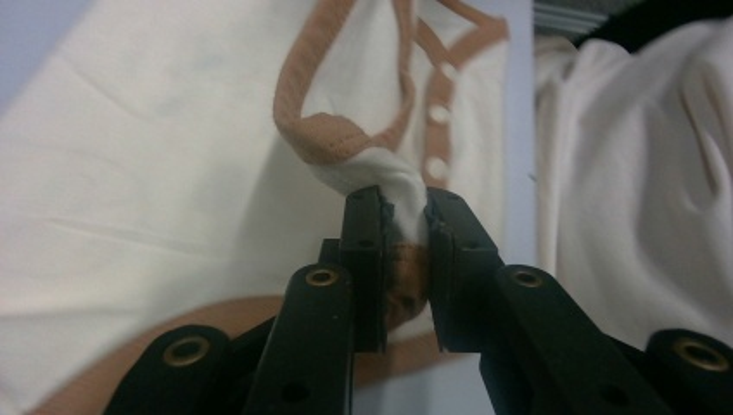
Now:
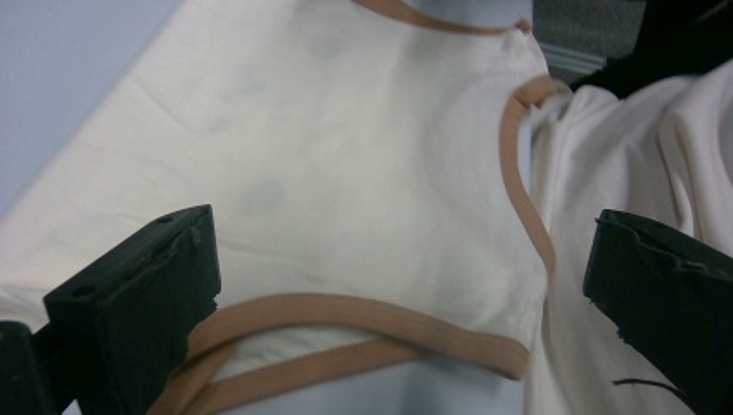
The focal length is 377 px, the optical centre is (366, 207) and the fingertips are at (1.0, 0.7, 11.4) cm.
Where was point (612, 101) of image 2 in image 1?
[623, 56]
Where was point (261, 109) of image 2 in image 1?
[218, 85]
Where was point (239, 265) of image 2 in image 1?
[194, 269]
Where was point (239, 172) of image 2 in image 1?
[193, 160]
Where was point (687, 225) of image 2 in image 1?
[723, 193]
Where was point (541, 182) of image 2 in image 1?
[547, 152]
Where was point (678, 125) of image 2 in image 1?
[708, 75]
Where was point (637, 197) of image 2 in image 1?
[659, 163]
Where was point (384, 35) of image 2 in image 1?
out of view
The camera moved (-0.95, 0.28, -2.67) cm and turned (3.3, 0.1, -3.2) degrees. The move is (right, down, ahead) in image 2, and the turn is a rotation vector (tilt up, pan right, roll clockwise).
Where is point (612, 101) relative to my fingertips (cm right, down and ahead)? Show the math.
Match in image 1: (623, 56)
Lens distortion: small
Corrected for the turn = (623, 56) rotated by (-3.3, -0.1, 3.2) degrees = (624, 95)
Shift in x = 624 - 612 = 12 px
Pixels from centre = 624 - 366 = 258 px
Depth = (focal length × move right - pixels from centre × move ahead) / shift = (377 × (-0.95) - 258 × (-2.67)) / 12 = (-358.15 - (-688.86)) / 12 = 330.71 / 12 = 27.6 cm
Right of the camera ≈ 18.2 cm
Down from the camera ≈ -7.9 cm
From the fingertips = (right, down, depth) - fingertips = (18.2, -7.9, 27.6) - (1.0, 0.7, 11.4) = (17.2, -8.6, 16.2) cm
Would the fingertips close on that exact spot? no
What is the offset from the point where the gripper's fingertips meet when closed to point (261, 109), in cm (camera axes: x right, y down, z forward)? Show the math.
Match in image 1: (218, 85)
Lens distortion: small
Corrected for the turn = (218, 85) rotated by (-3.3, -0.1, 3.2) degrees = (226, 101)
Shift in x = 226 - 261 = -35 px
Pixels from centre = 226 - 366 = -140 px
Depth = (focal length × move right - pixels from centre × move ahead) / shift = (377 × (-0.95) - (-140) × (-2.67)) / (-35) = (-358.15 - 373.8) / (-35) = -731.95 / (-35) = 20.9 cm
Right of the camera = (x - centre x) × depth / focal length = (261 - 366) × 20.9 / 377 = -5.8 cm
Down from the camera = (y - centre y) × depth / focal length = (109 - 207) × 20.9 / 377 = -5.4 cm
From the fingertips = (right, down, depth) - fingertips = (-5.8, -5.4, 20.9) - (1.0, 0.7, 11.4) = (-6.8, -6.1, 9.5) cm
Would the fingertips close on that exact spot? no
